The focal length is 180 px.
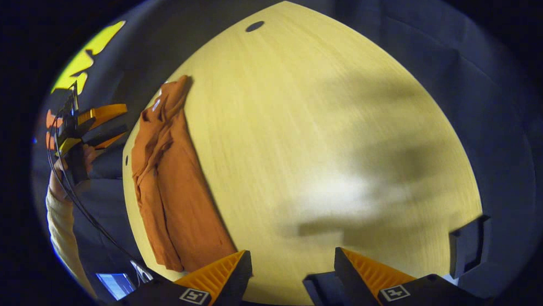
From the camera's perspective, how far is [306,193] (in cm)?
20.2

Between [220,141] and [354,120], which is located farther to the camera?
[220,141]

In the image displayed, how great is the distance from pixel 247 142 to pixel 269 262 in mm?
206

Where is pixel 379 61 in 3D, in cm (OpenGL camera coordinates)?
(14.1, 15.4, -18.1)

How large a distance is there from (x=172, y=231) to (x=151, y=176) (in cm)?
19.3

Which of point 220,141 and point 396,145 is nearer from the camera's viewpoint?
point 396,145

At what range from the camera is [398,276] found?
5.8 cm

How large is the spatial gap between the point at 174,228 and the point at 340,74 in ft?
1.555

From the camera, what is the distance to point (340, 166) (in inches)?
7.33

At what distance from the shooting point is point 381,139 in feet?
0.546

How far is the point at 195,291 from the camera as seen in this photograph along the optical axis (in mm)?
57

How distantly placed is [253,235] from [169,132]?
1.065 ft

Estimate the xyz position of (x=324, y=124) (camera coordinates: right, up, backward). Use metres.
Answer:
(0.064, 0.041, -0.207)

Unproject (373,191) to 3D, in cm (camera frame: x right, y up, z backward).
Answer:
(10.9, -4.4, -16.0)

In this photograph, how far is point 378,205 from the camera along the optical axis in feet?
0.504

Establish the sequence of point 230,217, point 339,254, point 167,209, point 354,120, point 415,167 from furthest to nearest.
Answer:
1. point 167,209
2. point 230,217
3. point 354,120
4. point 415,167
5. point 339,254

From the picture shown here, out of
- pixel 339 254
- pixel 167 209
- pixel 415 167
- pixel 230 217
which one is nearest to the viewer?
pixel 339 254

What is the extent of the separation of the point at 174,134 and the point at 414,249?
0.487 m

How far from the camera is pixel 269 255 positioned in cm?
21.2

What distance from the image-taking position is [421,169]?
0.135 metres

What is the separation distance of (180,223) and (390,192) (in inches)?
15.41

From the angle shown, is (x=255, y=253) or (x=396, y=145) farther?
(x=255, y=253)

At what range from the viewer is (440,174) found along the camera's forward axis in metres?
0.120
